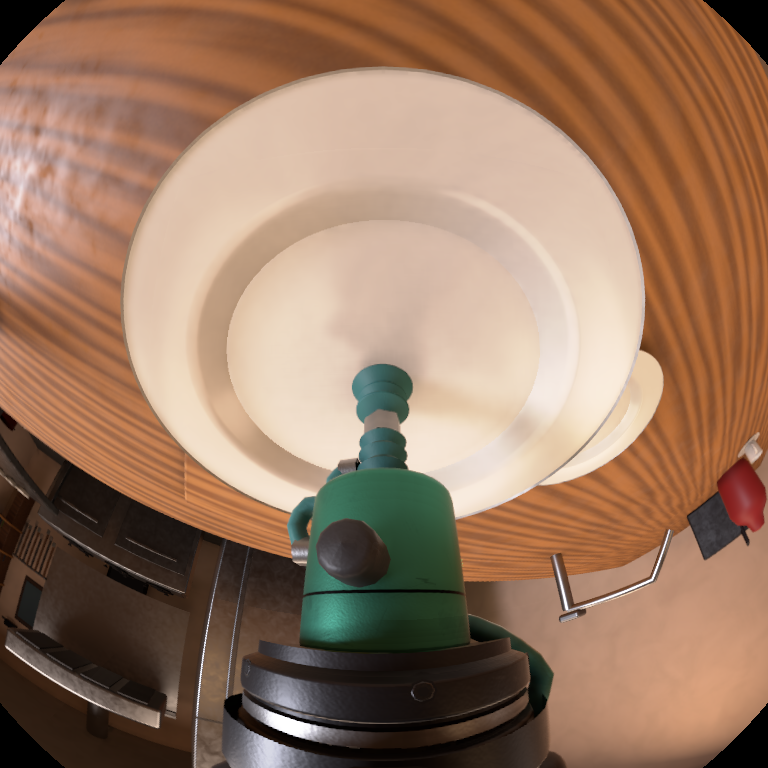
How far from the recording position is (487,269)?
0.295 feet

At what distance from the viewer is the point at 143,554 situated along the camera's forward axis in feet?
5.817

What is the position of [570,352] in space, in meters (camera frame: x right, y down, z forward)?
(0.072, -0.012, 0.101)

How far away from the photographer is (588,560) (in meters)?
1.007

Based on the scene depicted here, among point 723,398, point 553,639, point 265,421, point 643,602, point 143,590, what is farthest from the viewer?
point 143,590

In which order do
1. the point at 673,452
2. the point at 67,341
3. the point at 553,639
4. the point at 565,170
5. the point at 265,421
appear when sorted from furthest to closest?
1. the point at 553,639
2. the point at 673,452
3. the point at 67,341
4. the point at 265,421
5. the point at 565,170

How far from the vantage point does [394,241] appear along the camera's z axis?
85mm

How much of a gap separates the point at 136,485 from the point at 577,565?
169.4 centimetres

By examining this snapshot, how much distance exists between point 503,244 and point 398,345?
5.1 centimetres

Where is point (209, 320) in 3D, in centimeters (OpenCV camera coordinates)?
(-6.2, -2.3, 9.4)

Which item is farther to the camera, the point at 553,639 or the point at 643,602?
the point at 553,639

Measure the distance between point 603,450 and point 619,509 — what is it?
0.455 meters

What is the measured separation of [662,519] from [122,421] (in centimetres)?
177.3

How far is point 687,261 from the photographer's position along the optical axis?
19.0cm

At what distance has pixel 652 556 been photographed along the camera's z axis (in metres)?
1.485

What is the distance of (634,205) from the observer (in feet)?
0.552

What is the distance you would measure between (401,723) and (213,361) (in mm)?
124

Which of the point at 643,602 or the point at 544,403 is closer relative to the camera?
the point at 544,403

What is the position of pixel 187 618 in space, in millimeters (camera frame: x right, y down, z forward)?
(-2227, 2658, 2145)

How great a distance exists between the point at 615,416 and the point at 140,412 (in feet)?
2.220

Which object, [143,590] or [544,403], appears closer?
[544,403]

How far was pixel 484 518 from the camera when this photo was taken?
20.61 inches

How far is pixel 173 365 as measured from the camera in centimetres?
10.0
